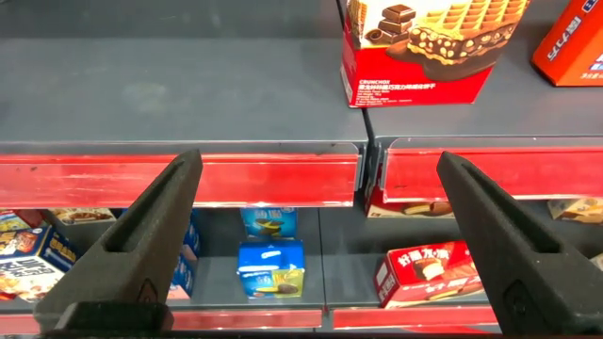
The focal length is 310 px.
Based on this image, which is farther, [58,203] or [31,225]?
[31,225]

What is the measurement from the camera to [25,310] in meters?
0.524

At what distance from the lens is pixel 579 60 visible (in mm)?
239

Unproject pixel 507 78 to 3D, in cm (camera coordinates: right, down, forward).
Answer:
(17.9, -7.8, 26.5)

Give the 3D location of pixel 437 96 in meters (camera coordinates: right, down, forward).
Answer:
(0.106, -0.056, 0.236)

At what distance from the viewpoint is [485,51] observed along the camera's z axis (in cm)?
20.9

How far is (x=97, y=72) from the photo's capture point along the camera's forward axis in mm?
268

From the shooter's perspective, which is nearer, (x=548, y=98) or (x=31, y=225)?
(x=548, y=98)

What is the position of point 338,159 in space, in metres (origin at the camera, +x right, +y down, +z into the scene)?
(0.027, -0.006, 0.215)

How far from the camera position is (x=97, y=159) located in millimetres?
210

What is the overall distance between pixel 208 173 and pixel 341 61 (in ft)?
0.520

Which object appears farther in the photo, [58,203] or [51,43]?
[51,43]

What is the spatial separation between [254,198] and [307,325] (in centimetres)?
41.7

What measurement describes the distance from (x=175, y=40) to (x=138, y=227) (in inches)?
10.78

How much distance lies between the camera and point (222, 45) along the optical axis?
297mm

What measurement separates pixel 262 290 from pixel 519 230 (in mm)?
488

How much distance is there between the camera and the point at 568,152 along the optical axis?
21.5cm

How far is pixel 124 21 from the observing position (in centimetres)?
32.6

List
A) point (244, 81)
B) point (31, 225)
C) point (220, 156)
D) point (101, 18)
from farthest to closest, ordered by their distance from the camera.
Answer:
1. point (31, 225)
2. point (101, 18)
3. point (244, 81)
4. point (220, 156)

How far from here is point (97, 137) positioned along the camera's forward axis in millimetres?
218

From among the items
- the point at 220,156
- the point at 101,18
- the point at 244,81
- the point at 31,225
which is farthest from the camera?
the point at 31,225

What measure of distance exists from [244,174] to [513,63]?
0.262 meters

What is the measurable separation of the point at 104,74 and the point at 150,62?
0.129 feet
